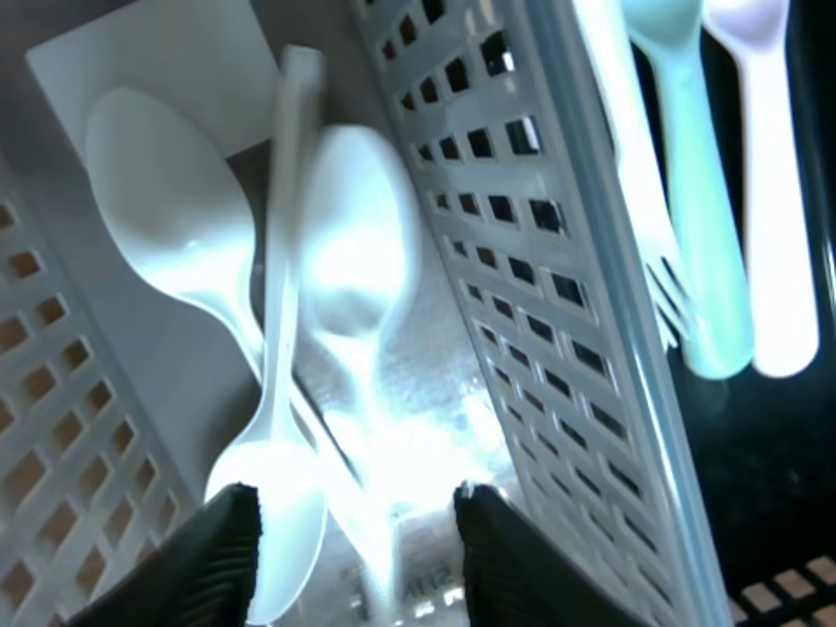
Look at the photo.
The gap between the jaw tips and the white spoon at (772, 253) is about 16 cm.
